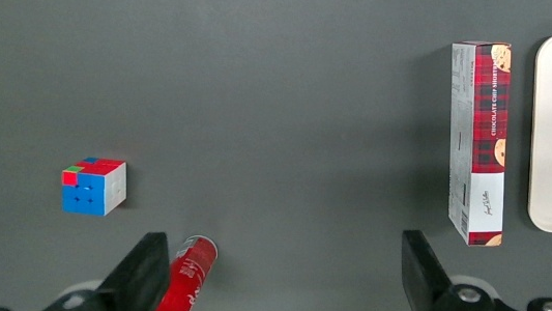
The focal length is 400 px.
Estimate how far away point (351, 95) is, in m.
0.533
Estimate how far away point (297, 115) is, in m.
0.540
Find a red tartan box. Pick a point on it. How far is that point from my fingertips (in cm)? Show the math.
Where the fingertips would meet: pixel (281, 232), depth ≈ 16.3 cm
Red tartan box: pixel (480, 62), depth ≈ 43.5 cm
Ahead = object depth − fingertip depth = 43.5 − 16.3 = 27.2 cm
Right of the fingertips ≈ 19.5 cm
Down from the fingertips ≈ -9.7 cm
Distance = √(ahead² + right² + down²) = √(27.2² + 19.5² + (-9.7)²) = 34.8 cm
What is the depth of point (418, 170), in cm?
54.4
